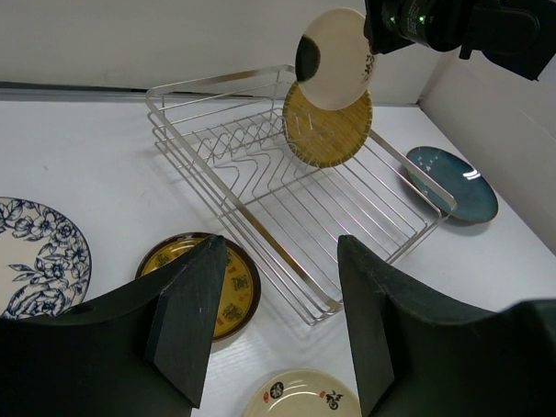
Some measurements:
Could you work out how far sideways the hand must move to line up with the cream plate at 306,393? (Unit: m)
0.020 meters to the right.
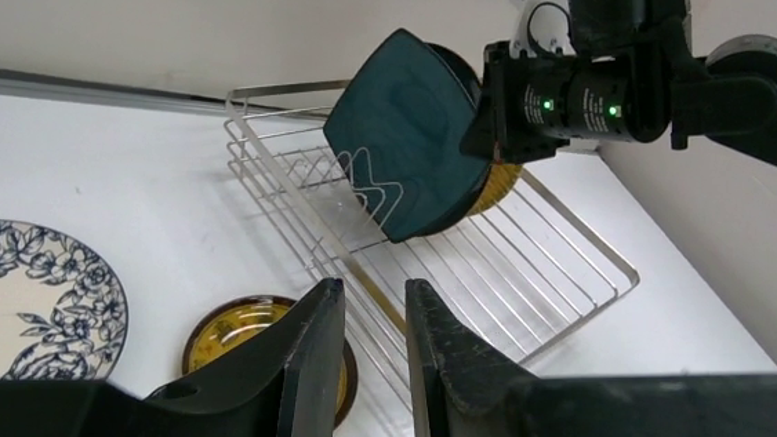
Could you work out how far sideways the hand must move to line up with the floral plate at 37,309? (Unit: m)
0.279 meters to the left.
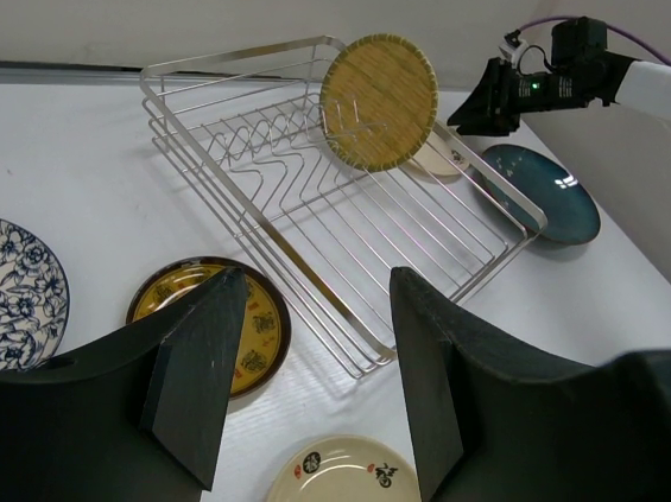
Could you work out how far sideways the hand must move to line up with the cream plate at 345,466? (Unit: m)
0.016 meters to the right.
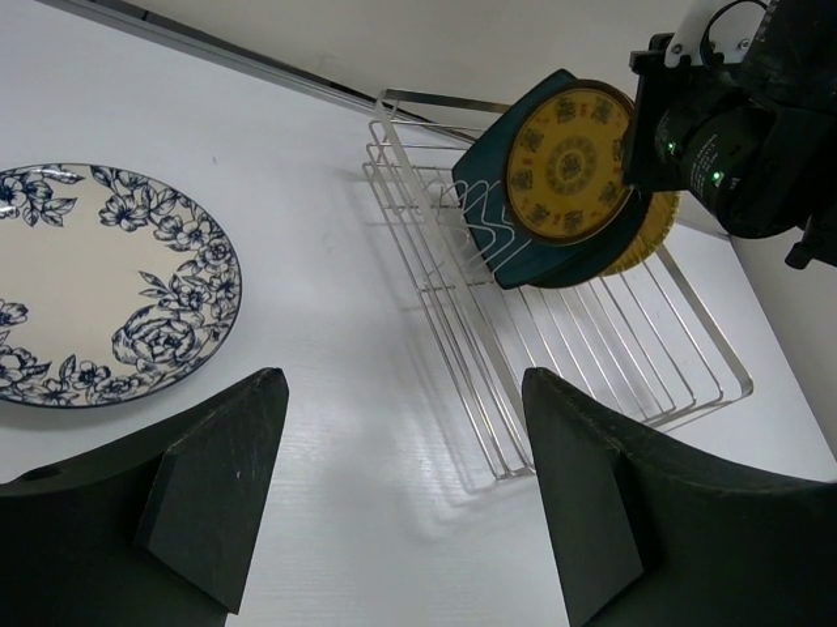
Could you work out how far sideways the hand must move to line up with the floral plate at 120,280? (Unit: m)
0.230 meters to the left.
